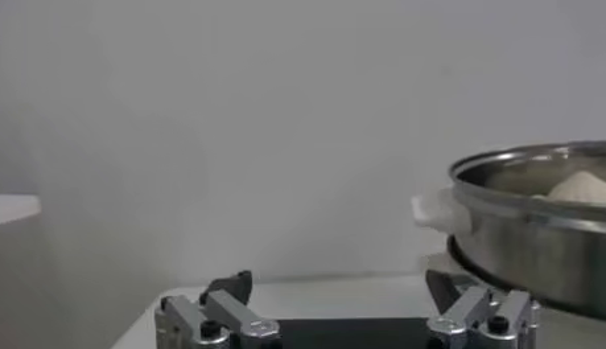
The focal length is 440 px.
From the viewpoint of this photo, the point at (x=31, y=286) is 80 centimetres away.
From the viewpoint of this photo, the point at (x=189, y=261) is 76 centimetres away.
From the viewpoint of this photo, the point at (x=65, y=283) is 79 centimetres away.
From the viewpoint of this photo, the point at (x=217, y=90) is 70 centimetres away.
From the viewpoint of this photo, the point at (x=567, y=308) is 27 centimetres away.
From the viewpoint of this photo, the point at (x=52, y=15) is 70 centimetres away.
